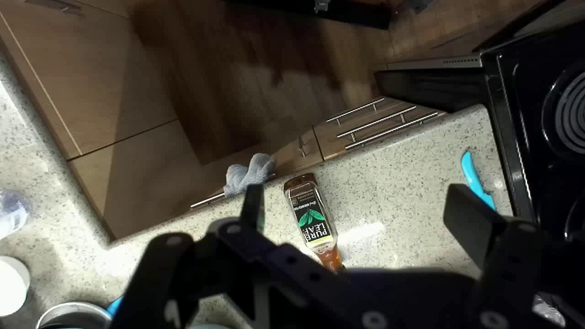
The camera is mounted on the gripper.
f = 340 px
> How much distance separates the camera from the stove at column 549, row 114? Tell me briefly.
Looks like 55.3 cm.
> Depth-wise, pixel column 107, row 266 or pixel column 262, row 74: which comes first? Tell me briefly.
Looks like pixel column 107, row 266.
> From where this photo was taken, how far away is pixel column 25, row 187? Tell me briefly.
About 65.1 cm.
